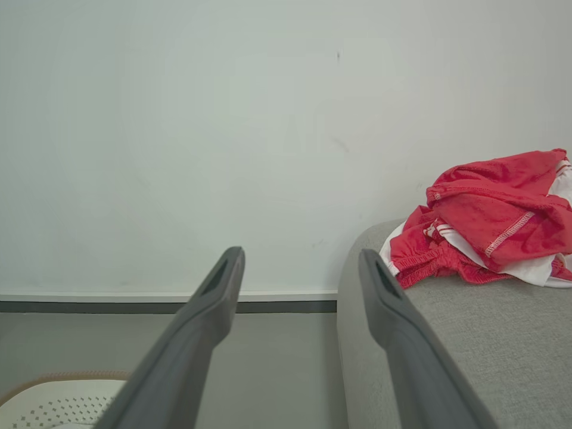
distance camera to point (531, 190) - 32.8 cm
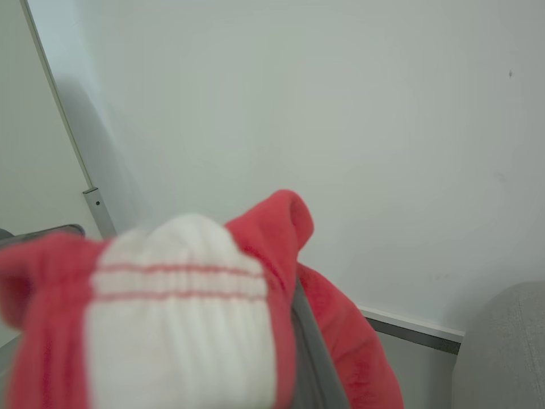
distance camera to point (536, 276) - 46.7 cm
